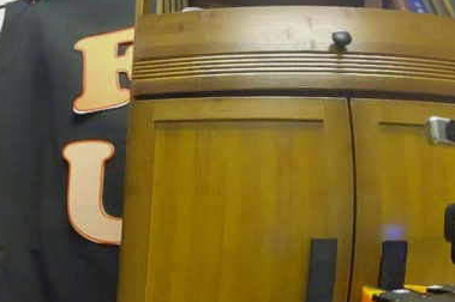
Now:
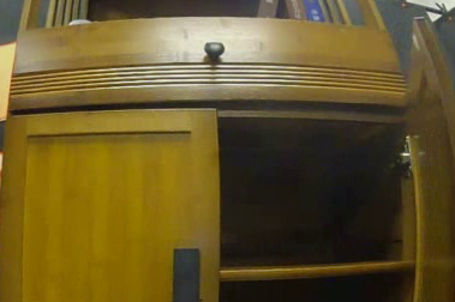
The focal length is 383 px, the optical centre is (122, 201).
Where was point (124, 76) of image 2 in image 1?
[251, 62]
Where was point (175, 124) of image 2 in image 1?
[307, 112]
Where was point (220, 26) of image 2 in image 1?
[342, 16]
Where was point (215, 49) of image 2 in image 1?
[342, 38]
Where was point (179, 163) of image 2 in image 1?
[312, 152]
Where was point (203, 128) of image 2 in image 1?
[335, 117]
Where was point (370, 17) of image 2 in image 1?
out of view
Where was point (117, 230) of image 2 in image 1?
[250, 219]
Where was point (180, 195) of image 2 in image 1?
[314, 185]
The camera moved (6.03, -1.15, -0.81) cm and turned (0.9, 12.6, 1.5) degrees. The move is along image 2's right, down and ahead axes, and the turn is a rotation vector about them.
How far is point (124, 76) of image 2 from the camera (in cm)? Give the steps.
Match in image 1: (251, 62)
Lens distortion: too large to triangulate
Depth ~ 49.6 cm
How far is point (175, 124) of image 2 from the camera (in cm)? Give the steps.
Match in image 1: (307, 112)
Lens distortion: too large to triangulate
Depth ~ 47.2 cm
